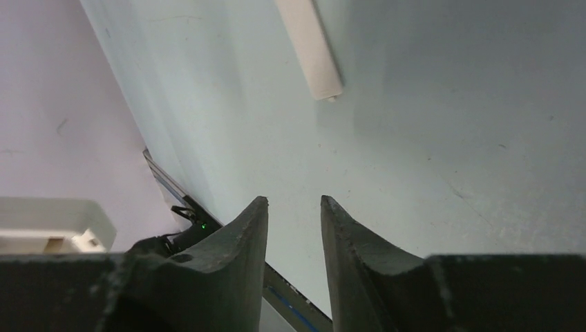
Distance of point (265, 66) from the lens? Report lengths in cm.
20.4 centimetres
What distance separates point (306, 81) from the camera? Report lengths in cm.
18.2 centimetres
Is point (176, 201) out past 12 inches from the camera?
yes
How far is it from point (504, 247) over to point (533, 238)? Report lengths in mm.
14 millimetres
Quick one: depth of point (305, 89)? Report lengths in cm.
18.6 centimetres
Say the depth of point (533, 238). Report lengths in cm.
12.6 centimetres
